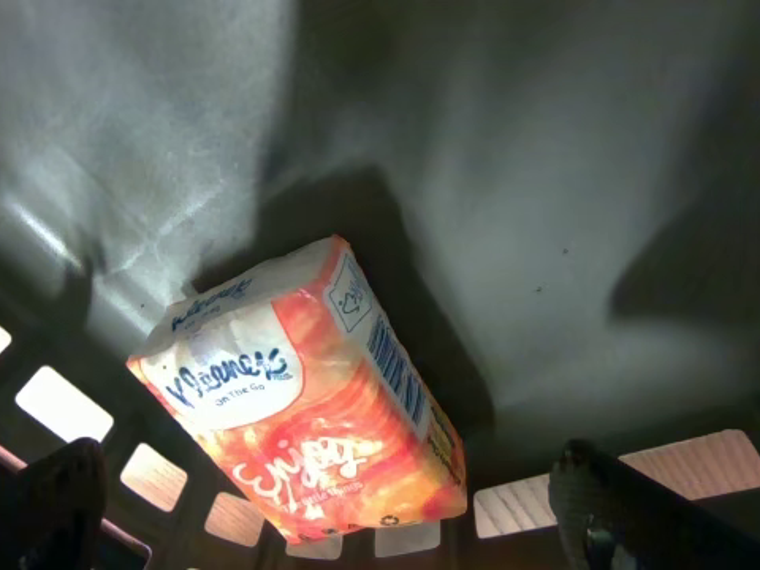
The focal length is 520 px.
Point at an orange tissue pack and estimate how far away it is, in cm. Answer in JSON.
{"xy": [274, 364], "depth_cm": 10.5}
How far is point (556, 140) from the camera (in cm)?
9.6
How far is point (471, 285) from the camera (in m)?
0.118
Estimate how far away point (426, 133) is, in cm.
10.2
